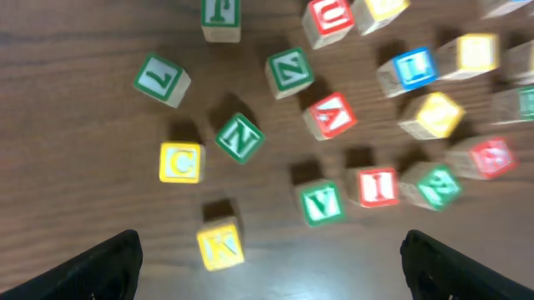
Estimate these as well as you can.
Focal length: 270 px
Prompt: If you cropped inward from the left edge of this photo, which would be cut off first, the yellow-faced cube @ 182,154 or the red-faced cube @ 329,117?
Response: The yellow-faced cube.

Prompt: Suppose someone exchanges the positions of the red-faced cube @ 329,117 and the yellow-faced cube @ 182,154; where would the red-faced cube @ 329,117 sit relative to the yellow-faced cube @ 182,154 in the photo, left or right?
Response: Left.

